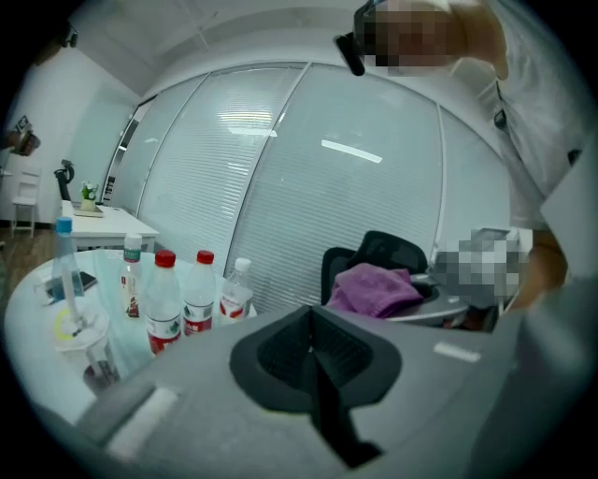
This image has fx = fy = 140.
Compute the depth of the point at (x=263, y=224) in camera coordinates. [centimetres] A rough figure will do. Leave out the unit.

74

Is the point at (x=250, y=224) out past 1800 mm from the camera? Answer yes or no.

no

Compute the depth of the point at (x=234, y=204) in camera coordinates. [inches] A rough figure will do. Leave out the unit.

29

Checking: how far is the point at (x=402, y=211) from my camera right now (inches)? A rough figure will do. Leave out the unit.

27

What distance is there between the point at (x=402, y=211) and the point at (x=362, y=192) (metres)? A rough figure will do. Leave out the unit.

0.26

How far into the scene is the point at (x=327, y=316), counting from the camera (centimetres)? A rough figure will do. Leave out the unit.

9

